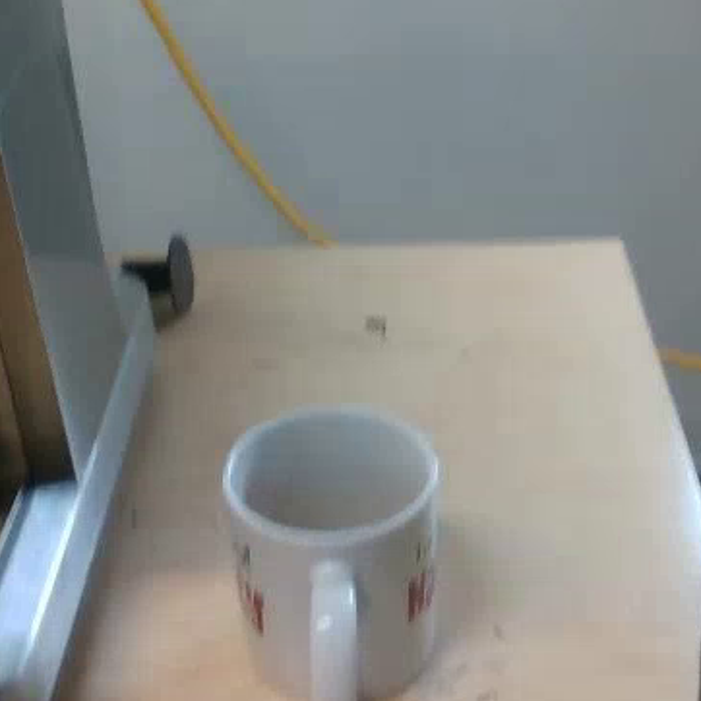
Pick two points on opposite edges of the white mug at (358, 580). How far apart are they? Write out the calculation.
Real span ≈ 7.5 cm
Endpoints: (239, 591), (436, 573)
Apparent span = sqrt((436 - 239)^2 + (591 - 573)^2) = 198 px
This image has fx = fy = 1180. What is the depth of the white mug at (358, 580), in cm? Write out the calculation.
Distance = focal length * real span / apparent span = 1180 * 7.5 / 198 = 44.7 cm
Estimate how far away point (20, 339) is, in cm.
47.7
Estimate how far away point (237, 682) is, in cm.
48.2
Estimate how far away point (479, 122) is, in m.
1.168
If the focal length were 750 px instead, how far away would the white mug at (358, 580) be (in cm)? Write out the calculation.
Distance = focal length * real span / apparent span = 750 * 7.5 / 198 = 28.4 cm
